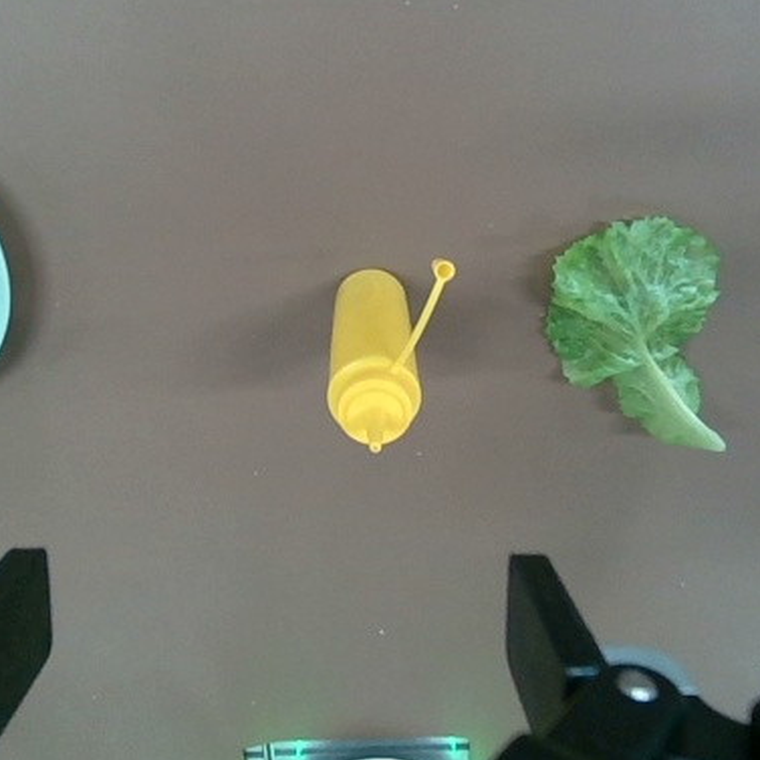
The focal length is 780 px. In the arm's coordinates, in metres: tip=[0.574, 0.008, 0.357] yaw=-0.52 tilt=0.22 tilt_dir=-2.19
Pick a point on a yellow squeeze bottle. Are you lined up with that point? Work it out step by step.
Yellow squeeze bottle: at (375, 390)
Spot straight below the gripper: (326, 199)
Error right in the image ≈ 0.026 m
Error up in the image ≈ -0.062 m
Image right, in the arm's axes = (cos(yaw), sin(yaw)) = (cos(-0.52), sin(-0.52)) = (0.868, -0.497)
Image up, in the arm's axes = (-sin(yaw), cos(yaw)) = (0.497, 0.868)
Move = error right × image right + error up × image up = 0.026 × (0.868, -0.497) + (-0.062) × (0.497, 0.868) = (-0.008, -0.067) m
Target = tip + move = (0.574, 0.008) + (-0.008, -0.067) = (0.566, -0.059) m
Length of the move = √((-0.008)² + (-0.067)²) = 0.067 m
Lined up (within 0.02 m)? 0.067 ≥ 0.02, so no
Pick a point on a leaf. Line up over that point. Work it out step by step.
Leaf: at (636, 289)
Spot straight below the gripper: (326, 199)
Error right in the image ≈ 0.197 m
Error up in the image ≈ -0.054 m
Image right, in the arm's axes = (cos(yaw), sin(yaw)) = (cos(-0.52), sin(-0.52)) = (0.868, -0.497)
Image up, in the arm's axes = (-sin(yaw), cos(yaw)) = (0.497, 0.868)
Move = error right × image right + error up × image up = 0.197 × (0.868, -0.497) + (-0.054) × (0.497, 0.868) = (0.144, -0.145) m
Target = tip + move = (0.574, 0.008) + (0.144, -0.145) = (0.718, -0.137) m
Length of the move = √(0.144² + (-0.145)²) = 0.204 m
Lined up to begin with (within 0.02 m)? 0.204 ≥ 0.02, so no
